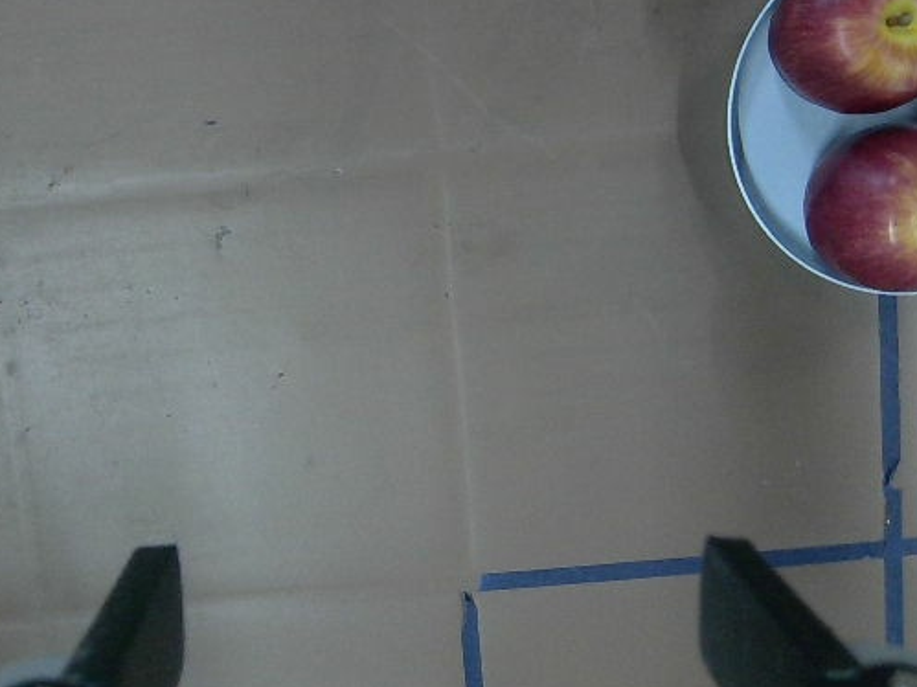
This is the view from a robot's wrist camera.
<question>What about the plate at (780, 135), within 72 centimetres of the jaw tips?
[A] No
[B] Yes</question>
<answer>B</answer>
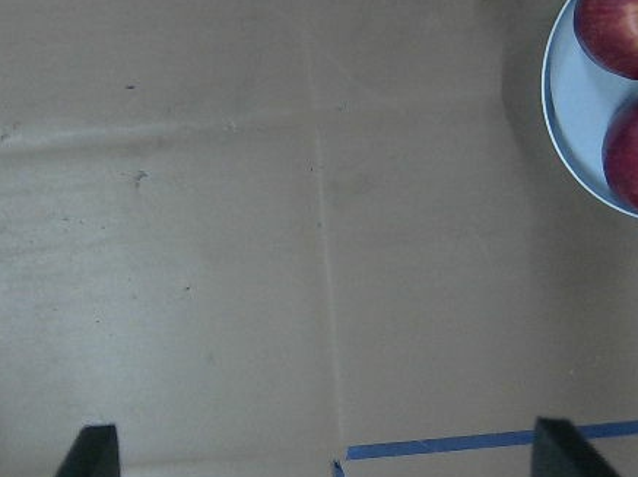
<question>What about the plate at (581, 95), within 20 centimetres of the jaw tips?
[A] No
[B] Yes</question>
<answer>A</answer>
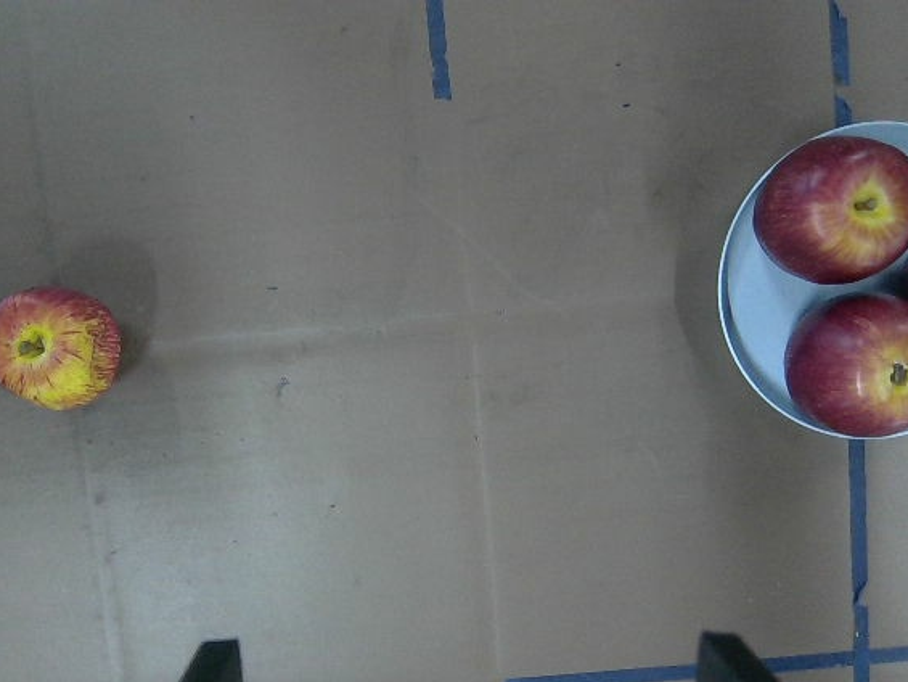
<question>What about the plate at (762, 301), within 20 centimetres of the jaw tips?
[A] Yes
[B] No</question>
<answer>B</answer>
